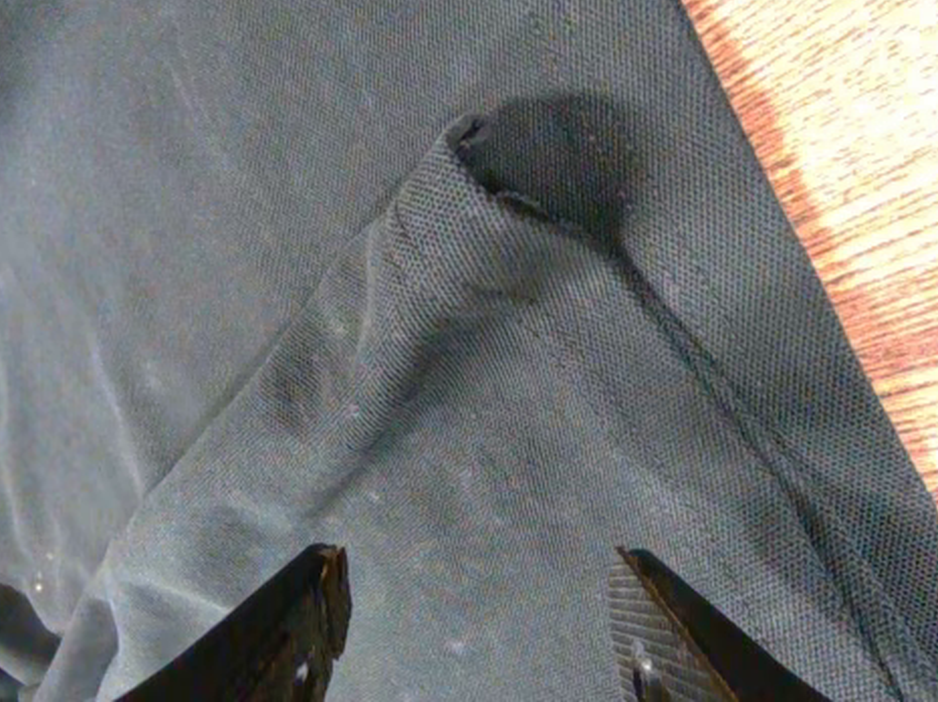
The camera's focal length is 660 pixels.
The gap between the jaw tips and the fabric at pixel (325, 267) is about 3.1 inches.
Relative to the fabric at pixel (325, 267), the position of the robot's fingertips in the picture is lower.
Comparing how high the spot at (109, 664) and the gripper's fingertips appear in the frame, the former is lower.
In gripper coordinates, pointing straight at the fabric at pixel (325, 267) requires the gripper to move up.
